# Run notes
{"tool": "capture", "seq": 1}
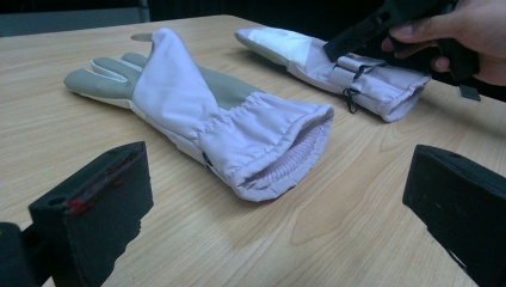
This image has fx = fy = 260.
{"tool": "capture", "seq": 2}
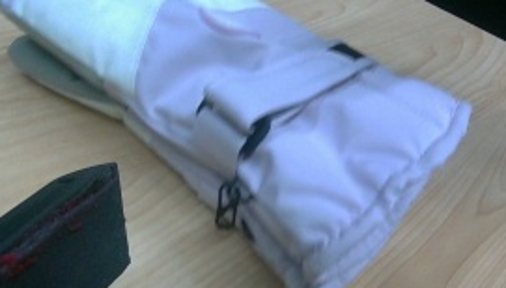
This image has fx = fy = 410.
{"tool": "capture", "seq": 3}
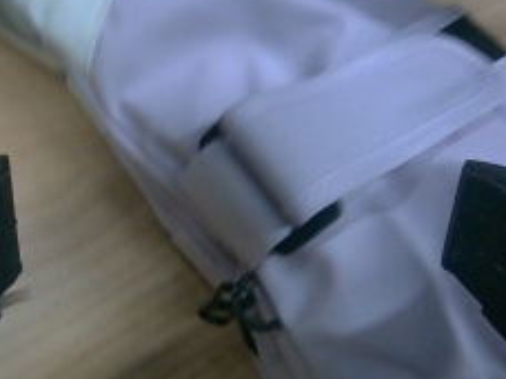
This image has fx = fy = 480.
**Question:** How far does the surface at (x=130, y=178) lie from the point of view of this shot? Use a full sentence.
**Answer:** From the lens, the surface at (x=130, y=178) is about 6.2 inches away.

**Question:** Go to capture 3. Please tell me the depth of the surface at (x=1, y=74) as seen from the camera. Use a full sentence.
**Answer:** The surface at (x=1, y=74) has a depth from the camera of 6.3 inches.

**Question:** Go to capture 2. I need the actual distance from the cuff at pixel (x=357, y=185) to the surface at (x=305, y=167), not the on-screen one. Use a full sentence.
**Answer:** From the cuff at pixel (x=357, y=185) to the surface at (x=305, y=167) it is 0.8 inches.

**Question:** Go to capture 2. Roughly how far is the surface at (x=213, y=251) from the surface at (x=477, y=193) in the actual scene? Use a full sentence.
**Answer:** Measured point to point, the surface at (x=213, y=251) and the surface at (x=477, y=193) are 6.3 inches apart.

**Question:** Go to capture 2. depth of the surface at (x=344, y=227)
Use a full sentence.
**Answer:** From where the picture was taken, the surface at (x=344, y=227) is about 5.6 inches away.

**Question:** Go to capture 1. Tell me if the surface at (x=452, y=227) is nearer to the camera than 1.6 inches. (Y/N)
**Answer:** N

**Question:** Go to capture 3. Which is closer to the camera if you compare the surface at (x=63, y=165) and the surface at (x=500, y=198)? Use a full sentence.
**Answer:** Between the surface at (x=63, y=165) and the surface at (x=500, y=198), the lens is nearest to the surface at (x=500, y=198).

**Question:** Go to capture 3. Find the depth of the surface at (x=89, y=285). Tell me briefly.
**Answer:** The surface at (x=89, y=285) sits 5.4 inches from the camera.

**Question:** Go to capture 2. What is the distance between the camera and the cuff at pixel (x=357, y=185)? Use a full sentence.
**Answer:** Measured from the camera, the cuff at pixel (x=357, y=185) is 5.9 inches away.

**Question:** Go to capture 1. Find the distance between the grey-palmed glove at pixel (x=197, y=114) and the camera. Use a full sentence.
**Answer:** The camera sees the grey-palmed glove at pixel (x=197, y=114) at a depth of 7.2 inches.

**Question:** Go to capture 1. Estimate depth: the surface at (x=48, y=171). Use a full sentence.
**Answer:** The z-distance from the camera to the surface at (x=48, y=171) is 6.7 inches.

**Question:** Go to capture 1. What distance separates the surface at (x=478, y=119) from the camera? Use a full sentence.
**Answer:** The camera is separated from the surface at (x=478, y=119) by 11.3 inches.

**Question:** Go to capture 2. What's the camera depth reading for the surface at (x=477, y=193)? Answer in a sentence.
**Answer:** The distance from the camera to the surface at (x=477, y=193) comes out to 9.1 inches.

